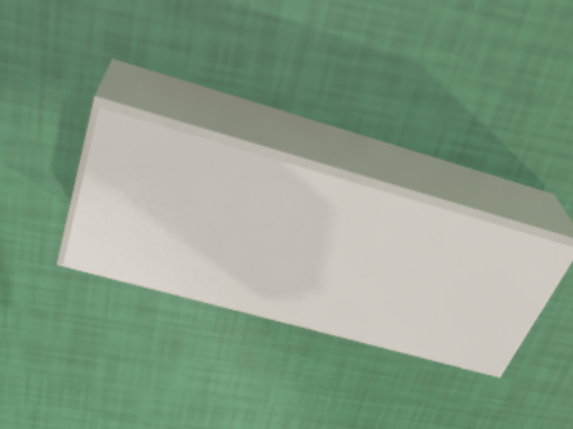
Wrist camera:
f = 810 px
quick check: the spot at pixel (305,382) or the spot at pixel (59,17) closer to cam? Use a full sentence.
Answer:
Of the two, the spot at pixel (305,382) and the spot at pixel (59,17), the one nearest the camera is the spot at pixel (59,17).
quick check: the block near (310,223) or the spot at pixel (499,426) closer to cam? Use a full sentence.
Answer:
Of the two, the block near (310,223) and the spot at pixel (499,426), the one nearest the camera is the block near (310,223).
Compute the depth of the spot at pixel (182,60) in camera coordinates. Use a full sentence.
Answer:
By my estimate, the spot at pixel (182,60) is 12.0 centimetres from the camera.
Estimate the true distance between the spot at pixel (16,37) and the block near (310,223). Use a full sentence.
Answer:
distance from the spot at pixel (16,37) to the block near (310,223) is roughly 5.0 centimetres
Tell me how far into the scene the spot at pixel (16,37) sits, measured from the camera. Use a full sentence.
Answer:
The spot at pixel (16,37) sits 11.8 centimetres from the camera.
Along the viewing direction, how far away is the spot at pixel (34,65)? Use a full sentence.
Answer:
The spot at pixel (34,65) lies at roughly 12.0 centimetres from the camera.
